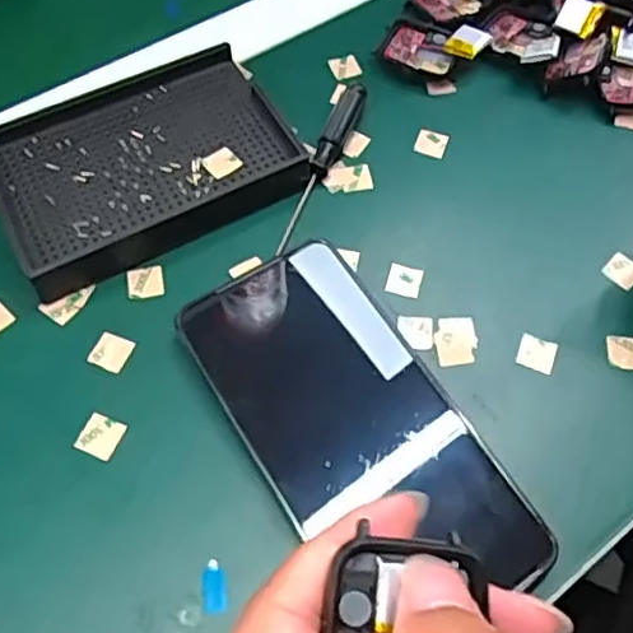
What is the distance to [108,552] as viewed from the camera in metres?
0.286

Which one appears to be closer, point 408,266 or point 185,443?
point 185,443

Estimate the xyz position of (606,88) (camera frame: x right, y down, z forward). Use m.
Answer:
(0.158, -0.124, 0.386)

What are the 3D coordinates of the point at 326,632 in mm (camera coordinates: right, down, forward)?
(3, 69, 170)

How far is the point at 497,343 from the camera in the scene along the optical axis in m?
0.326

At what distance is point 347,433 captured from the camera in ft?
0.970

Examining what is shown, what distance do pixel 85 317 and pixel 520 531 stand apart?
0.200m

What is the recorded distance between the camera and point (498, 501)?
285 millimetres

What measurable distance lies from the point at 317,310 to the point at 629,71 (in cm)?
22.8

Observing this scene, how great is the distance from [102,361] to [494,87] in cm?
24.8

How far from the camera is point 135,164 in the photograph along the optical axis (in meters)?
0.352

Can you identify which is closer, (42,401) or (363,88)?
(42,401)

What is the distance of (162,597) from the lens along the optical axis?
279mm

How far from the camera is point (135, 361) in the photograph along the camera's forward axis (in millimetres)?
323

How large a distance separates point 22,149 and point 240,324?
0.472 feet

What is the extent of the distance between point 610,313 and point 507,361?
56 millimetres

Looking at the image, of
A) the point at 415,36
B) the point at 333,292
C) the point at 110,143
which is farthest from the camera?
the point at 415,36

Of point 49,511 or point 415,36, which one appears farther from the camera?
point 415,36

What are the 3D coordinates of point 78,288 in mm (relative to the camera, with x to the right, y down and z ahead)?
(-107, -13, 337)

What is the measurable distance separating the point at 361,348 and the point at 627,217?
156 mm

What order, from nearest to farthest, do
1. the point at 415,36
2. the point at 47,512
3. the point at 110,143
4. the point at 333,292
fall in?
the point at 47,512
the point at 333,292
the point at 110,143
the point at 415,36

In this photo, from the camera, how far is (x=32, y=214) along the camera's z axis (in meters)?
0.339

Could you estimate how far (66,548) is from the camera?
286mm
